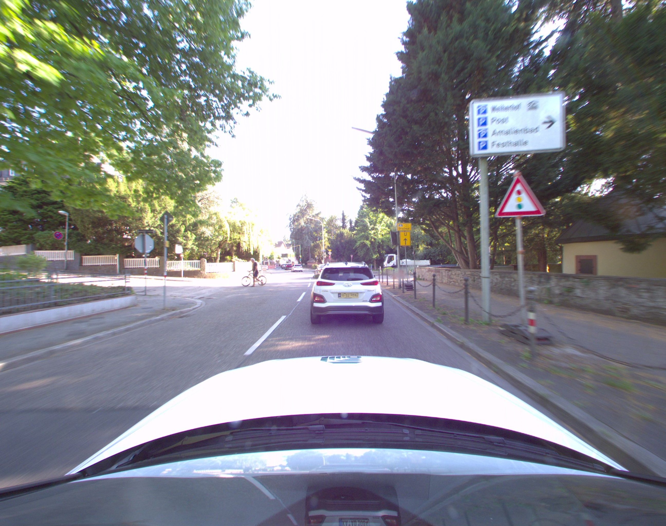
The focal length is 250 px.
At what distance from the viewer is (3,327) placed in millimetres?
5438

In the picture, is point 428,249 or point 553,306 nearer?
point 553,306

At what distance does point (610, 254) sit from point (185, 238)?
26678 millimetres

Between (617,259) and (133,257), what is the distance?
32.3 m

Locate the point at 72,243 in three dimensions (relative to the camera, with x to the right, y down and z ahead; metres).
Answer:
(-21.83, -1.51, 20.49)

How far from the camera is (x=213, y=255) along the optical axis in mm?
28597

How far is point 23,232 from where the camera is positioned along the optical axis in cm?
2017

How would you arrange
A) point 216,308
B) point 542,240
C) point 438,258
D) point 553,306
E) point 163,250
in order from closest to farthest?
point 553,306 < point 216,308 < point 542,240 < point 163,250 < point 438,258

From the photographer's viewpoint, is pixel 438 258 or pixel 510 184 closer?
pixel 510 184

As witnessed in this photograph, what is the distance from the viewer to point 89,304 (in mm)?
7267

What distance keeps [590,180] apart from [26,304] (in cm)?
1583

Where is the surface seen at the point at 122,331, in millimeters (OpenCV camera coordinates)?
(-5303, 1697, 6151)

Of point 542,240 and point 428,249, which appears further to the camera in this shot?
point 428,249

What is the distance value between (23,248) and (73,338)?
25840 millimetres

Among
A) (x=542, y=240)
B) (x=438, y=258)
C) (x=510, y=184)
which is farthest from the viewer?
(x=438, y=258)

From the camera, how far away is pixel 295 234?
77622mm

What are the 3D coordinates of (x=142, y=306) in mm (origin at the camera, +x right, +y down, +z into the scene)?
(-6936, 1579, 8842)

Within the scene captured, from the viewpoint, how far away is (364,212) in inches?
1980

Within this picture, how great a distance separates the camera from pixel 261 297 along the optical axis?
11.5m

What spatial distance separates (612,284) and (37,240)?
3442 cm

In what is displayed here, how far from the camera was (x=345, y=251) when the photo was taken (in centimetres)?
5152

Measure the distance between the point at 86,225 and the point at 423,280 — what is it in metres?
26.1

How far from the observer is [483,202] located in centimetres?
557
